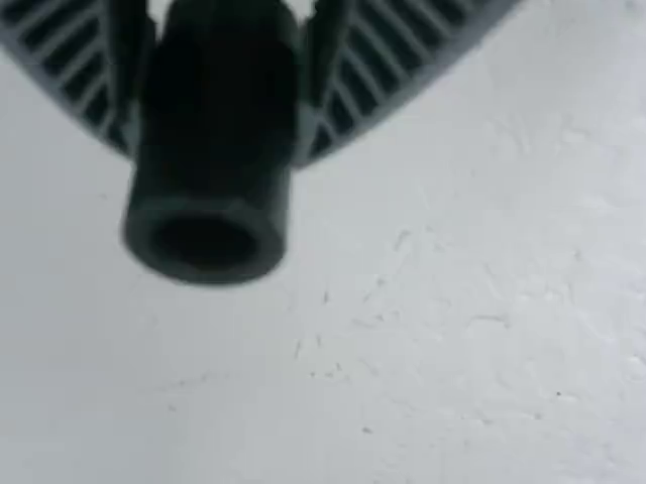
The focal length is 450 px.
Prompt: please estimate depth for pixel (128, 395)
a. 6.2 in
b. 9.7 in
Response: b.

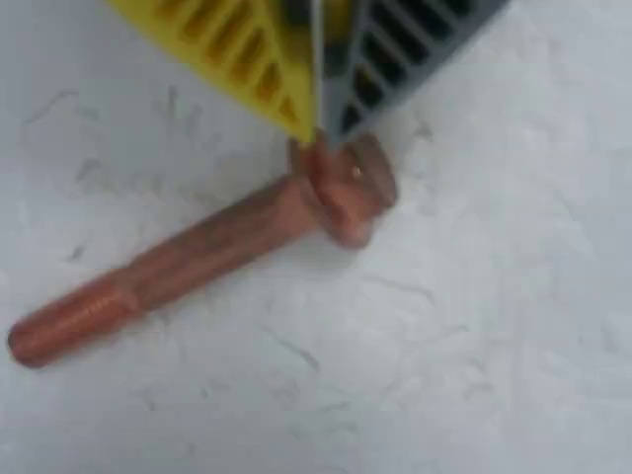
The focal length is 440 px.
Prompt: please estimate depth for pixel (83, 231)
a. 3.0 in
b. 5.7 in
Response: b.

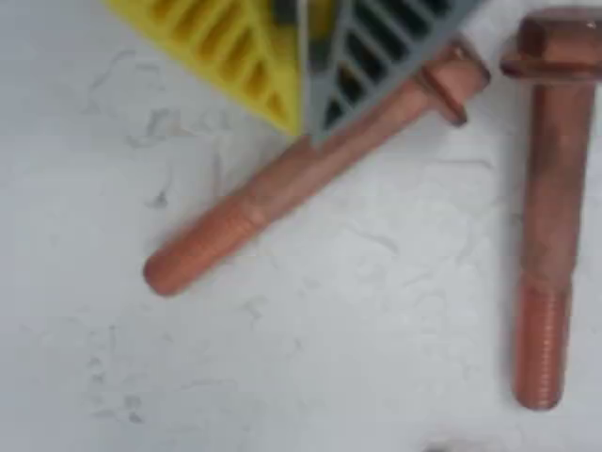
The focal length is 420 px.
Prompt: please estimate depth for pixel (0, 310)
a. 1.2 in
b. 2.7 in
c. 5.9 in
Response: c.

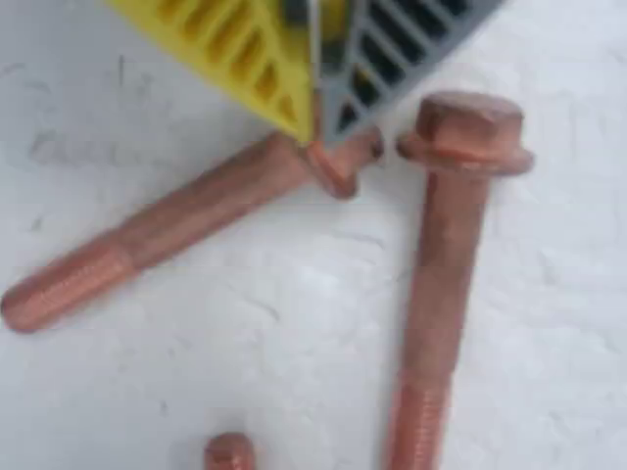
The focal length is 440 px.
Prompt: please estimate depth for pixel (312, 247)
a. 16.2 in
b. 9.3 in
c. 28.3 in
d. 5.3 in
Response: d.

